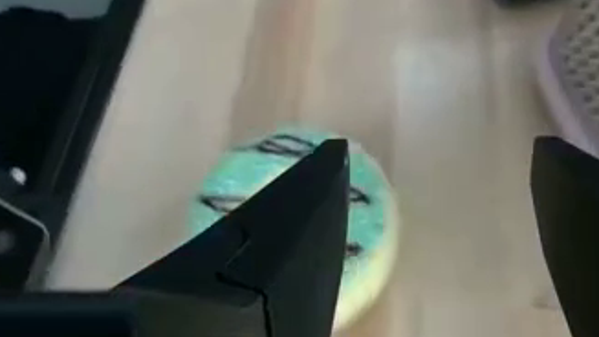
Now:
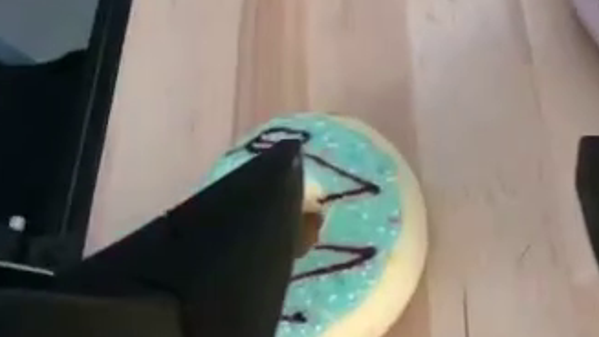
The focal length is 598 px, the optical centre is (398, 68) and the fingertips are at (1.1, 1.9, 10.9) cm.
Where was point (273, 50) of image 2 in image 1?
[276, 68]
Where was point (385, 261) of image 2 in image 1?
[367, 259]
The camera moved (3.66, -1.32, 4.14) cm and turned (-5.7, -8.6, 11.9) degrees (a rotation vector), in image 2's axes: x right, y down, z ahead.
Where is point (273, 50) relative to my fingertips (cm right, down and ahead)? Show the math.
Match in image 1: (276, 68)
Lens distortion: small
With the camera's turn undone = (276, 68) rotated by (5.7, 8.6, -11.9) degrees = (363, 25)
Parallax in x = 363 - 273 = 90 px
Pixels from centre = 363 - 398 = -35 px
Depth = (focal length * move right - pixels from centre * move ahead) / parallax = (598 * 3.66 - (-35) * 4.14) / 90 = (2188.68 - (-144.9)) / 90 = 2333.58 / 90 = 25.9 cm
Right of the camera = (x - centre x) * depth / focal length = (273 - 398) * 25.9 / 598 = -5.4 cm
Down from the camera = (y - centre y) * depth / focal length = (50 - 68) * 25.9 / 598 = -0.8 cm
Offset = (right, down, depth) - fingertips = (-5.4, -0.8, 25.9) - (1.1, 1.9, 10.9) = (-6.5, -2.7, 15.0) cm
Would closing now pinch that exact spot? no
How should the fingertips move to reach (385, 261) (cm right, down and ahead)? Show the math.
Match in image 1: (367, 259)
Lens distortion: small
With the camera's turn undone = (367, 259) rotated by (5.7, 8.6, -11.9) degrees = (489, 190)
Parallax in x = 489 - 385 = 104 px
Pixels from centre = 489 - 398 = 91 px
Depth = (focal length * move right - pixels from centre * move ahead) / parallax = (598 * 3.66 - 91 * 4.14) / 104 = (2188.68 - 376.74) / 104 = 1811.94 / 104 = 17.4 cm
Right of the camera = (x - centre x) * depth / focal length = (385 - 398) * 17.4 / 598 = -0.4 cm
Down from the camera = (y - centre y) * depth / focal length = (261 - 68) * 17.4 / 598 = 5.6 cm
Offset = (right, down, depth) - fingertips = (-0.4, 5.6, 17.4) - (1.1, 1.9, 10.9) = (-1.5, 3.7, 6.5) cm
Would closing now pinch that exact spot? no
